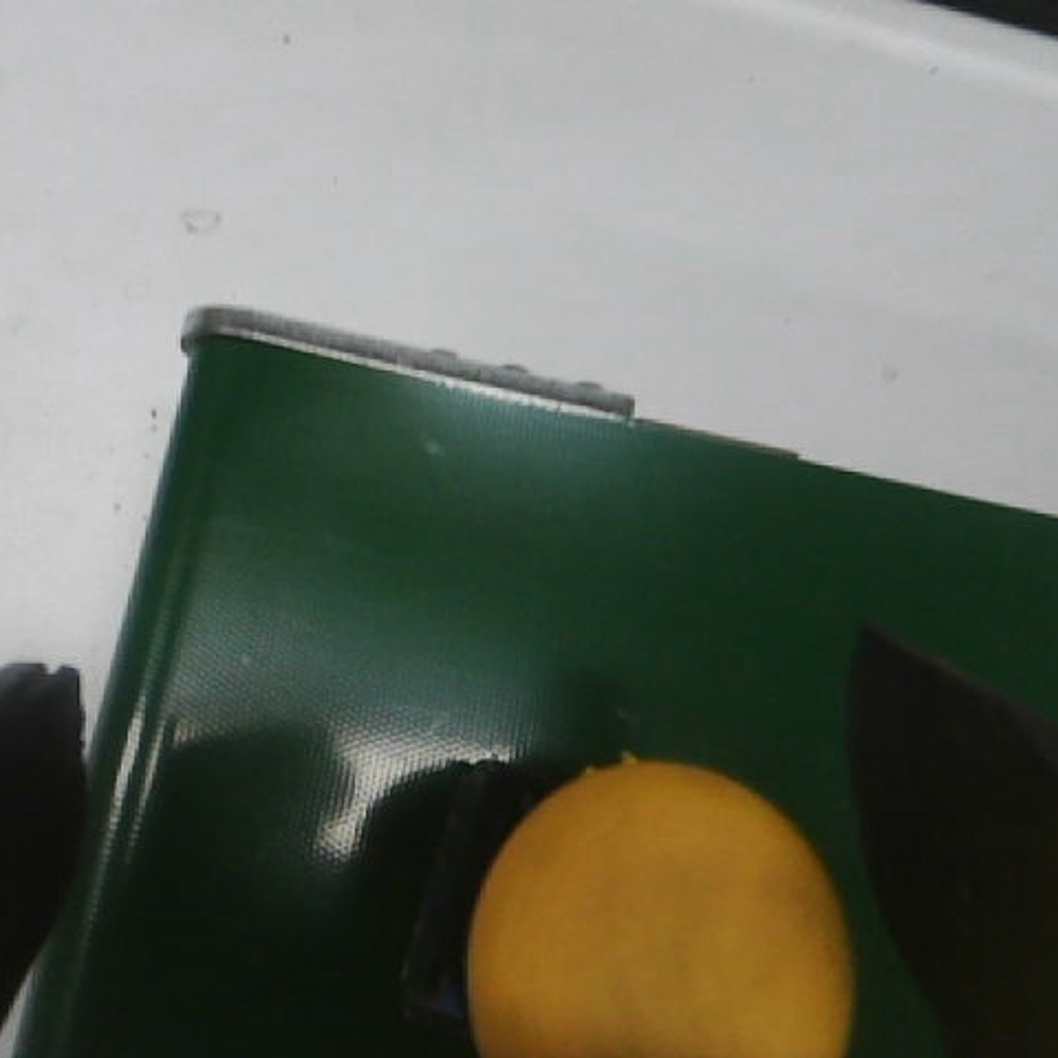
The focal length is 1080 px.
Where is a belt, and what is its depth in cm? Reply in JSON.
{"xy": [419, 571], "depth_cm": 18.1}
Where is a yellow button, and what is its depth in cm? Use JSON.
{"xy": [662, 918], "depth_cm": 10.6}
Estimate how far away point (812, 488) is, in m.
0.196
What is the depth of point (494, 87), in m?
0.289
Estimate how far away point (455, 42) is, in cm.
29.0
